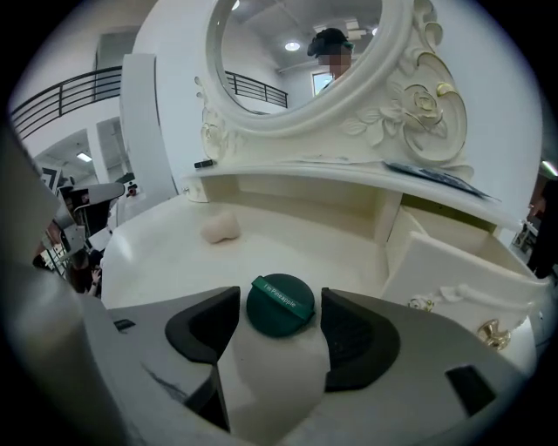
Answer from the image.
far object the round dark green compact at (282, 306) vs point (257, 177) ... Point (257, 177)
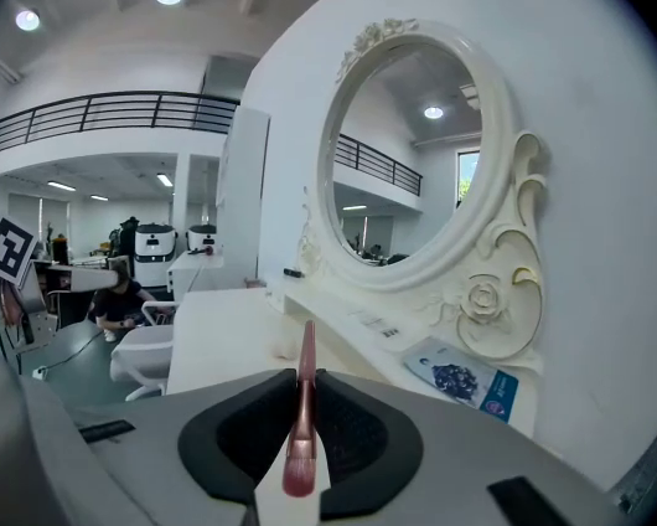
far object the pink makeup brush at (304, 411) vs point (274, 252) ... Point (274, 252)
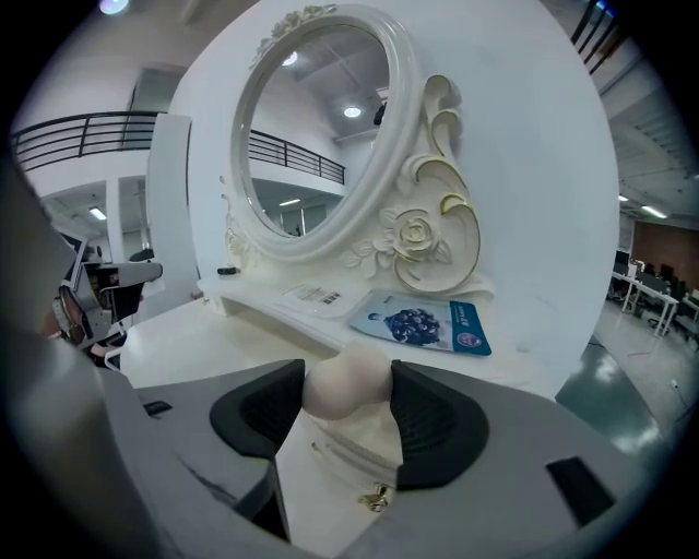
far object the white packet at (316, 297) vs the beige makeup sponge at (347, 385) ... The white packet
